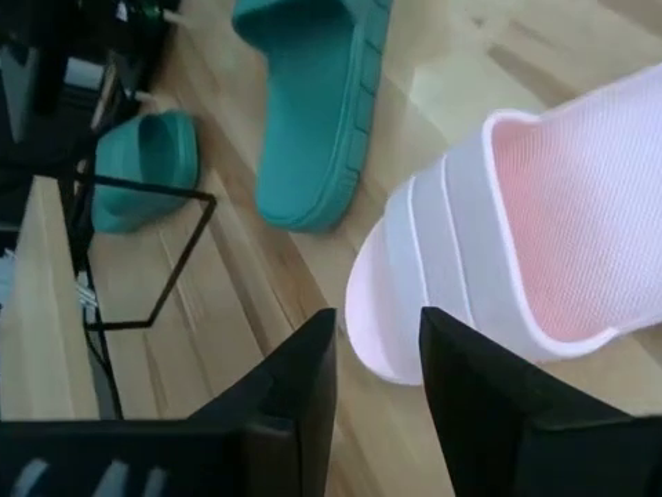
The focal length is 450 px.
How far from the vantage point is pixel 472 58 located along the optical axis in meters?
0.246

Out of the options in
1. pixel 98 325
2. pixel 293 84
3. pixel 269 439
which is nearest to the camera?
pixel 269 439

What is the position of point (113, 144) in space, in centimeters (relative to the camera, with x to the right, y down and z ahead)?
(-23.4, -11.2, 48.3)

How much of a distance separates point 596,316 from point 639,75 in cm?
9.6

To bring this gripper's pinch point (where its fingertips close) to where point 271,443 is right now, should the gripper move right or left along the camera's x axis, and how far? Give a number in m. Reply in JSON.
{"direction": "left", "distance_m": 0.018}

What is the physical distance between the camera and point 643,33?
0.612ft

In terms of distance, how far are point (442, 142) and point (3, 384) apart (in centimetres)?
42.6

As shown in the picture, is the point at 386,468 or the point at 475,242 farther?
the point at 386,468

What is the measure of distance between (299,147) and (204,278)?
0.204 metres

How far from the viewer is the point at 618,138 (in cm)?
17.7

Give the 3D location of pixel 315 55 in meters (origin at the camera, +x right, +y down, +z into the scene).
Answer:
(-0.011, -0.132, 0.306)

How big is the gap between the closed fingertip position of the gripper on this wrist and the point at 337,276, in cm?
20.2

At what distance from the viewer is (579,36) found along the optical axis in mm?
206

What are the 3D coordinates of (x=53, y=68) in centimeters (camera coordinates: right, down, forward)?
(-53.3, -34.5, 85.7)

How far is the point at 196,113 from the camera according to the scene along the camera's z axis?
19.20 inches

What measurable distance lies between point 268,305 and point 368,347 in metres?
0.144

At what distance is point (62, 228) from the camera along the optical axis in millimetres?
317

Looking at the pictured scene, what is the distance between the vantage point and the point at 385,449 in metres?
0.271

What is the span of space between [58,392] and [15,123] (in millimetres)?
925

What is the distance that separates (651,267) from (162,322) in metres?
0.479

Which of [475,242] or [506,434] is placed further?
[475,242]

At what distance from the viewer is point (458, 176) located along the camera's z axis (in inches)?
7.15

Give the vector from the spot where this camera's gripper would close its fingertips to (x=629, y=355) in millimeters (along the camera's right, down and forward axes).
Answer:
(112, 26, 74)

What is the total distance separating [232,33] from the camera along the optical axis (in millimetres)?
444

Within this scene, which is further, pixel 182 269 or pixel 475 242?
pixel 182 269

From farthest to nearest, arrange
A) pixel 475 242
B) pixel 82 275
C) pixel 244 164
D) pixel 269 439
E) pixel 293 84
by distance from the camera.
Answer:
1. pixel 82 275
2. pixel 244 164
3. pixel 293 84
4. pixel 475 242
5. pixel 269 439

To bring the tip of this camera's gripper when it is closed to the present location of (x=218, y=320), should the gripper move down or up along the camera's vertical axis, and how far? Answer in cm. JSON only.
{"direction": "down", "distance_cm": 5.0}
